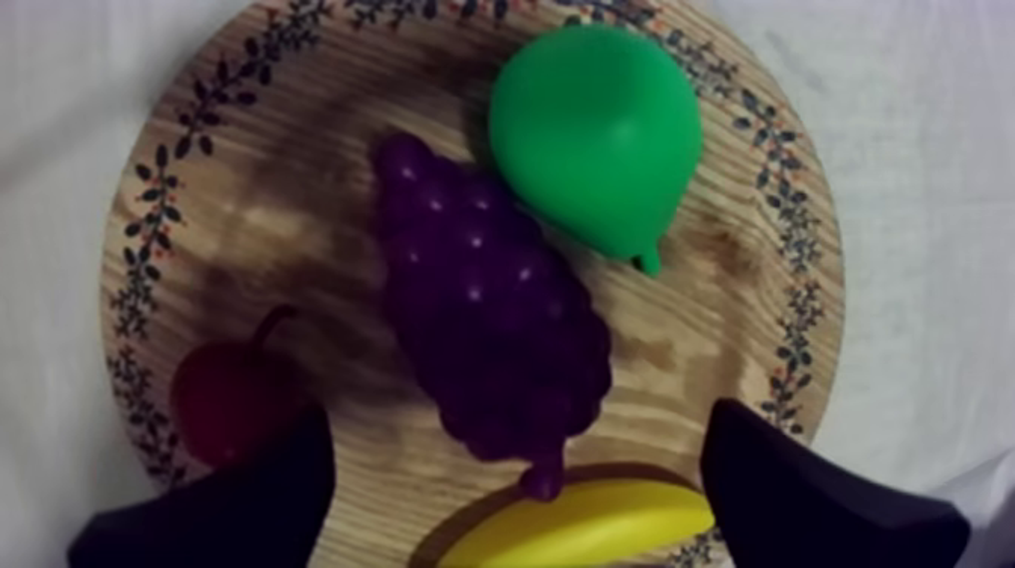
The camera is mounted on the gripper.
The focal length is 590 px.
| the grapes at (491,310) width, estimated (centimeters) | 6.1 |
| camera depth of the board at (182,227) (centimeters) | 20.6 |
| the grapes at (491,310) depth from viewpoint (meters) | 0.178 |
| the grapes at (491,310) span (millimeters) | 118 |
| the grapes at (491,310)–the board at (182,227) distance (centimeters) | 13.1 |
